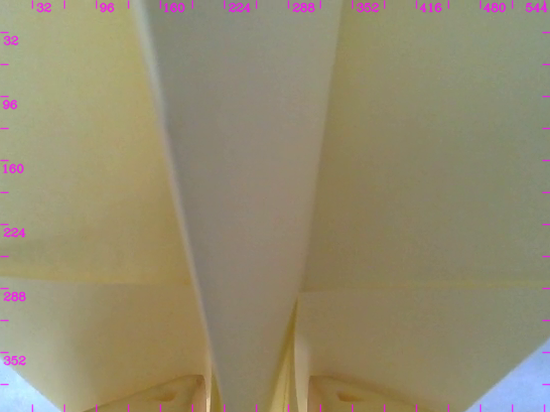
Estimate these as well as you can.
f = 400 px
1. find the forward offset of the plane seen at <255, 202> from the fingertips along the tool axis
1.2 cm
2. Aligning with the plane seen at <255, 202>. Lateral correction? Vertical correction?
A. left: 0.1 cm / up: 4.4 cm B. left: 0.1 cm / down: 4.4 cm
A.
